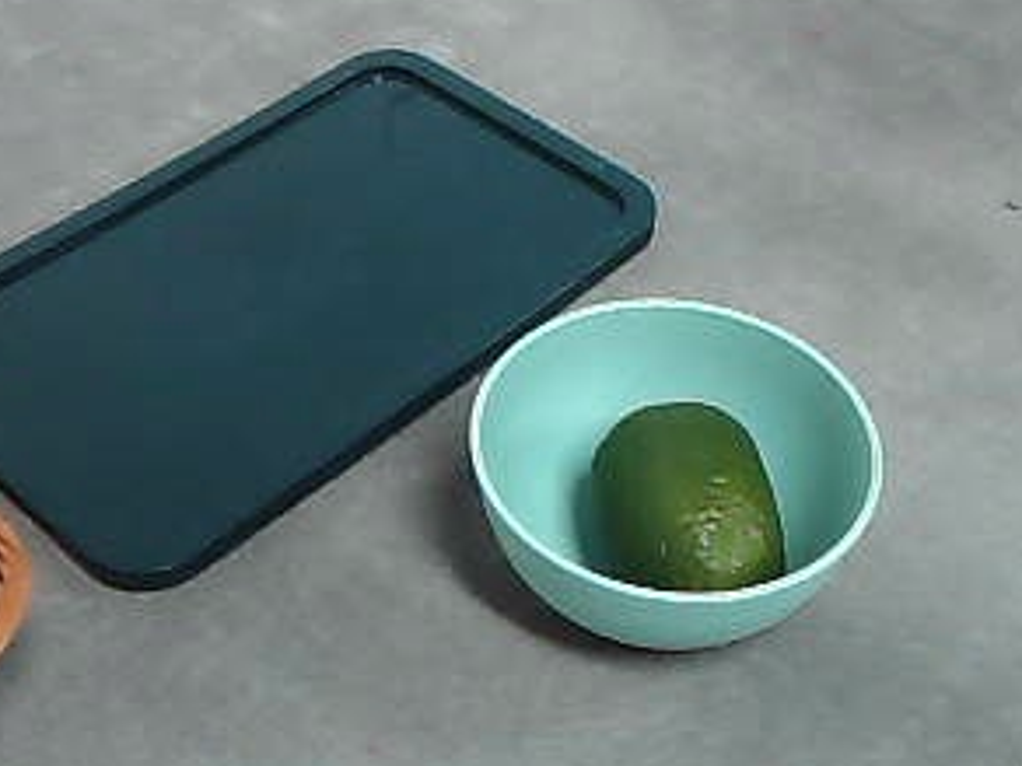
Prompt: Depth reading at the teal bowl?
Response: 50.4 cm

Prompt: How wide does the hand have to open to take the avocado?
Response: 5.0 cm

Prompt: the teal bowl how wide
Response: 11.7 cm

